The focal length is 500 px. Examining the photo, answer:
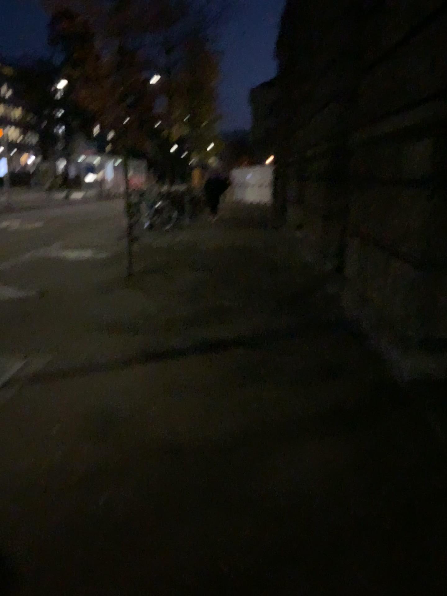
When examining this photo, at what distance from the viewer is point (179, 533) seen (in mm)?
1887

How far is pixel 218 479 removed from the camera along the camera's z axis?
2.23 m

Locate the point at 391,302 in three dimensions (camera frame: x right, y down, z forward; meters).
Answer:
(1.25, 0.08, 3.71)

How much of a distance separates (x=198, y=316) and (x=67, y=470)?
8.62 ft

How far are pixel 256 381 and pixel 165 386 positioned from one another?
1.97 ft

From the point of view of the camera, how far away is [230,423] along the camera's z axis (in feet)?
9.00

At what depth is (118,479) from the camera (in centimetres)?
222

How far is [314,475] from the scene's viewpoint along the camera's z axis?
228 centimetres

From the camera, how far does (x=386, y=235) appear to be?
3900mm

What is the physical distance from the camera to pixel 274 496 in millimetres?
2127

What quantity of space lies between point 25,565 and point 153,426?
3.44 ft

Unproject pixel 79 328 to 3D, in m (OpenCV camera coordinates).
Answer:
(-1.28, 0.33, 4.45)

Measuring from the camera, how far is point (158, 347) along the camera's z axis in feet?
13.0

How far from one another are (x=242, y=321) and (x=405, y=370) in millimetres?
1661

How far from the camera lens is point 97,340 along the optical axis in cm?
413

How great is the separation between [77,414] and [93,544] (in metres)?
1.09

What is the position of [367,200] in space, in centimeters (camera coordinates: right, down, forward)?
(132, -83, 453)
